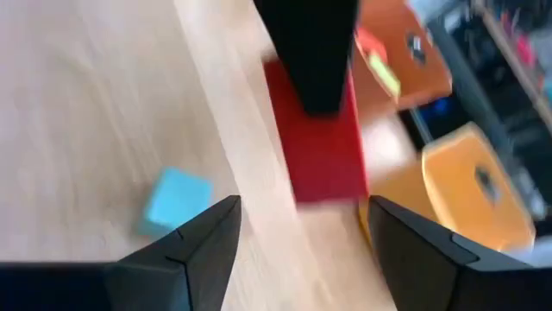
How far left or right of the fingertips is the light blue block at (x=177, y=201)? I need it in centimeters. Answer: 6.3 to the left
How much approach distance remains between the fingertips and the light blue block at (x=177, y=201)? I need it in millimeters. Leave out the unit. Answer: 32
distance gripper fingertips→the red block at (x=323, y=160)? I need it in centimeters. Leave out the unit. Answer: 1.9
